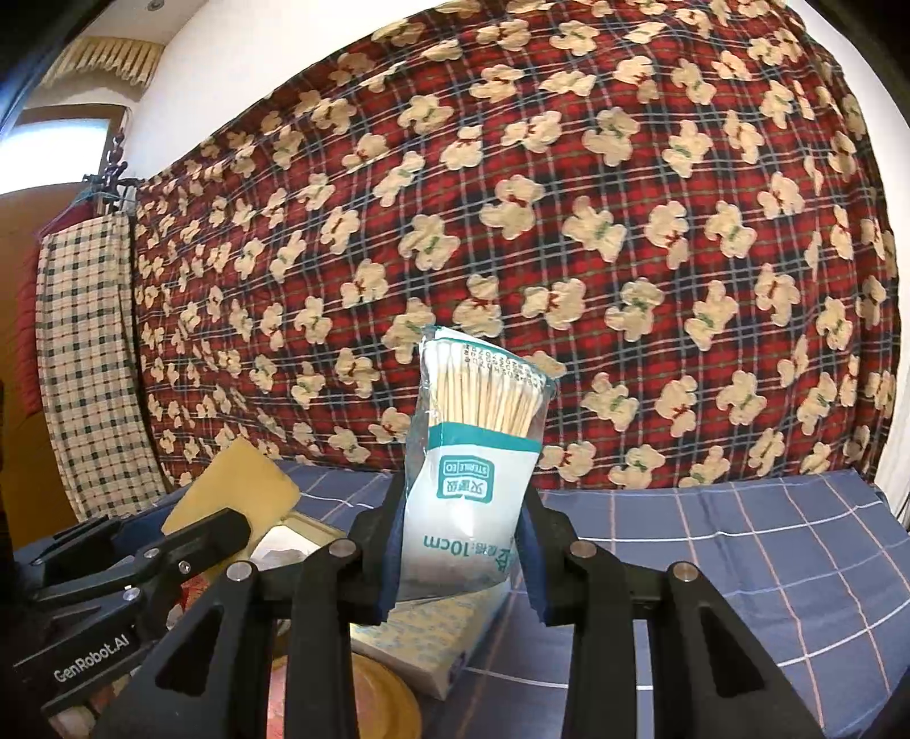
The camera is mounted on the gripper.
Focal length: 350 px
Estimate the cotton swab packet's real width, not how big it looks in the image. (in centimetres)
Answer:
4.1 cm wide.
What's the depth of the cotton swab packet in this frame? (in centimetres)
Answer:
Depth: 10.4 cm.
